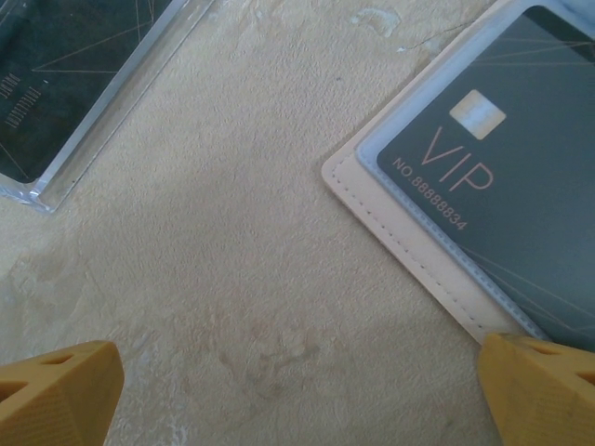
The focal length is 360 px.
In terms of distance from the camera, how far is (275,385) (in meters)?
0.107

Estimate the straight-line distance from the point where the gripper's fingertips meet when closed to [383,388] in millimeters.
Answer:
27

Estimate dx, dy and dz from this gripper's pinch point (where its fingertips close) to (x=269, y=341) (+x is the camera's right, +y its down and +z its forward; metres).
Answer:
(-0.008, 0.002, 0.015)

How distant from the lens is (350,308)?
0.104m

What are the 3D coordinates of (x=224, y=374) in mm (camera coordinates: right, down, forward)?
(-21, 47, 111)

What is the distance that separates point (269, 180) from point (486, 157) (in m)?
0.063

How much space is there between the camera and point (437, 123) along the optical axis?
10.1 cm

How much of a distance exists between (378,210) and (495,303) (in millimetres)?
39

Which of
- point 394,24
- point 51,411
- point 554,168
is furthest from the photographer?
point 394,24

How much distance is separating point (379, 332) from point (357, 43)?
89 mm

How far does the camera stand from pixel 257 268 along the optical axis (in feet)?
0.370

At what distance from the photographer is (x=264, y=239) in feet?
0.372

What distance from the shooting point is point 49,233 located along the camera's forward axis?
134mm

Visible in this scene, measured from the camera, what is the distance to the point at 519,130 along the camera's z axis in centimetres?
9.5

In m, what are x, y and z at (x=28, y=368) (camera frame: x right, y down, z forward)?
(-0.056, 0.031, 0.076)

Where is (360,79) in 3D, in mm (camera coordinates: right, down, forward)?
(21, -44, 113)

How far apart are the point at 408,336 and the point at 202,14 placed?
128 millimetres

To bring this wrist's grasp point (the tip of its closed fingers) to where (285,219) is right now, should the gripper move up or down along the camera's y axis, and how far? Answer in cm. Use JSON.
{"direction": "up", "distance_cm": 3.5}

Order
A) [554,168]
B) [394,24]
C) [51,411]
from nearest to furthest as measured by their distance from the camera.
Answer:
[51,411], [554,168], [394,24]

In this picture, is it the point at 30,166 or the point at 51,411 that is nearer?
the point at 51,411

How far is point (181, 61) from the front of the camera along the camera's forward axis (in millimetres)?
130

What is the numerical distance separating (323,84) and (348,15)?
0.97 inches

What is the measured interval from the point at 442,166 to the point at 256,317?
6.9cm

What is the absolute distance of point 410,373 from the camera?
0.322ft

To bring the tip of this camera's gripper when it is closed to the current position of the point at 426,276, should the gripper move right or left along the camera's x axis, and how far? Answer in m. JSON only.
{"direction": "right", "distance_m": 0.036}

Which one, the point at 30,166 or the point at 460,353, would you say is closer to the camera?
the point at 460,353

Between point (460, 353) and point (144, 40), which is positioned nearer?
point (460, 353)
